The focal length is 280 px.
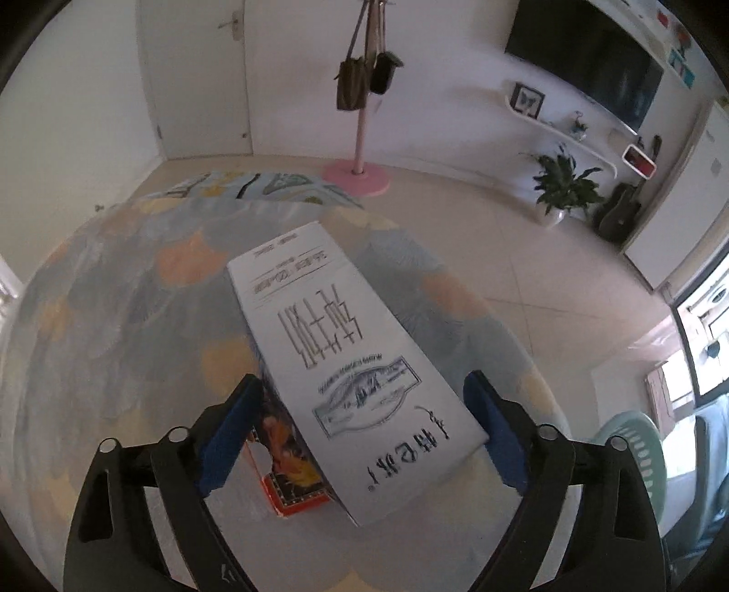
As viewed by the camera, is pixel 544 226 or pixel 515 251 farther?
pixel 544 226

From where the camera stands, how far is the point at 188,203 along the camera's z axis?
0.647 ft

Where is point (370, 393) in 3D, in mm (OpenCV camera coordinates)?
(2, 32, 93)

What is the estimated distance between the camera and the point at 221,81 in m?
1.08

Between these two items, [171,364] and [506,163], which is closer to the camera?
[171,364]

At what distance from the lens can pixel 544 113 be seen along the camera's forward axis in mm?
1075

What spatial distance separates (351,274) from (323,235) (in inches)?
1.10

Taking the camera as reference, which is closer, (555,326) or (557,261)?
(555,326)

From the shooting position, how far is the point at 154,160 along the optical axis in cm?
142.2

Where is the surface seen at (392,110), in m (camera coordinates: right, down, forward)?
(0.147, -1.036, 1.265)

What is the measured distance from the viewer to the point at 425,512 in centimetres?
11.4

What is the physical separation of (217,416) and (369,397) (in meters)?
0.05

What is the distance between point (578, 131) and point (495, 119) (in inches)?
21.68

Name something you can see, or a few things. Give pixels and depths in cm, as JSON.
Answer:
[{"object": "pale patterned cloth", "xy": [127, 319], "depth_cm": 14.0}, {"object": "smaller orange-red box", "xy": [286, 468], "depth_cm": 10.5}]

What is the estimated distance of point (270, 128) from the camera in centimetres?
139.5

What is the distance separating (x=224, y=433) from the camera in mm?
74

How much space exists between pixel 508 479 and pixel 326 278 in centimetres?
10.4

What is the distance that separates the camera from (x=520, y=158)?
1367mm
